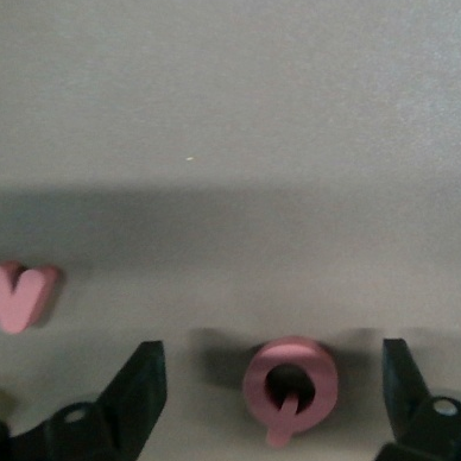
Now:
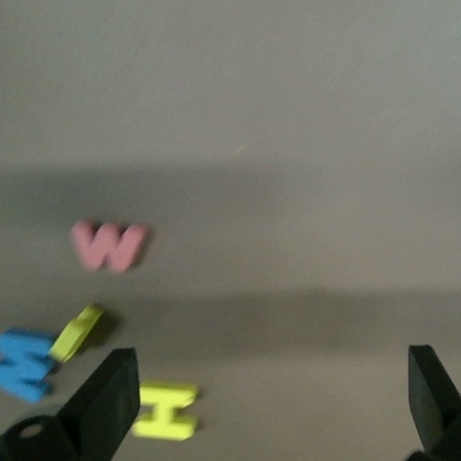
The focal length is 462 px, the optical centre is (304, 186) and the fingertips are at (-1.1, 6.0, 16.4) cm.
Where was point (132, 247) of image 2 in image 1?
[32, 298]
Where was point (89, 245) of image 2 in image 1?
out of view
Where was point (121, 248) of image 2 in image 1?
[17, 300]
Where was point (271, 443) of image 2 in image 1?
out of view
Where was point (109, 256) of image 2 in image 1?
out of view
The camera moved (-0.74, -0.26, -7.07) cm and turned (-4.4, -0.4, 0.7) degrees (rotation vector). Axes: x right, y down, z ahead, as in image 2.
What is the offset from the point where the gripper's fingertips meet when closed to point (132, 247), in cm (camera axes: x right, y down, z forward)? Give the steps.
Same point in image 1: (32, 298)
Lens distortion: small
Corrected for the turn = (32, 298) rotated by (4.4, 0.4, -0.7) degrees = (42, 264)
Parallax in x = 42 − 132 = -90 px
Pixels from centre = 42 − 304 = -262 px
Depth = (focal length × move right − pixels from centre × move ahead) ÷ parallax = (462 × (-0.74) − (-262) × (-7.07)) ÷ (-90) = (-341.88 − 1852.34) ÷ (-90) = -2194.22 ÷ (-90) = 24.4 cm
Right of the camera = (x − centre x) × depth ÷ focal length = (132 − 304) × 24.4 ÷ 462 = -9.1 cm
Down from the camera = (y − centre y) × depth ÷ focal length = (247 − 186) × 24.4 ÷ 462 = 3.2 cm
Offset = (right, down, depth) − fingertips = (-9.1, 3.2, 24.4) − (-1.1, 6.0, 16.4) = (-8.0, -2.8, 8.0) cm
Is that point where the fingertips would close? no
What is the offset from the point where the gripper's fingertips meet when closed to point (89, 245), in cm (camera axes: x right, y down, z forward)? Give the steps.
Same point in image 1: out of view, so can't triangulate
Depth ≈ 23.6 cm
Right of the camera = (x − centre x) × depth ÷ focal length = (89 − 304) × 23.6 ÷ 462 = -11.0 cm
Down from the camera = (y − centre y) × depth ÷ focal length = (245 − 186) × 23.6 ÷ 462 = 3.0 cm
Offset = (right, down, depth) − fingertips = (-11.0, 3.0, 23.6) − (-1.1, 6.0, 16.4) = (-9.9, -3.0, 7.2) cm
Is that point where the fingertips would close? no
